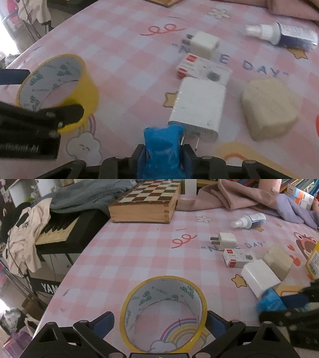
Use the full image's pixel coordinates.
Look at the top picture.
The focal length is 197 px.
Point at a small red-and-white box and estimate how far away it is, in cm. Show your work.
Position in the image: (203, 70)
Edges: (178, 64), (231, 73)
Size in pixels = √((231 − 178)² + (73 − 64)²) = 54 px
Real size ≈ 5.7 cm
Depth = focal length × real size ÷ size in pixels = 197 × 5.7 ÷ 54 = 20.8 cm
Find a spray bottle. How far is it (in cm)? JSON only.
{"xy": [282, 32], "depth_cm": 21.4}
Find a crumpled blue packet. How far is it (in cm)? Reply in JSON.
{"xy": [162, 156], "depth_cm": 12.6}
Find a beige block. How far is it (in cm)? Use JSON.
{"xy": [269, 107], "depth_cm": 15.6}
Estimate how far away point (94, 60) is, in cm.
25.1
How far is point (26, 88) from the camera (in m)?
0.185
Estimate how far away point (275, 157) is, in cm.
15.7
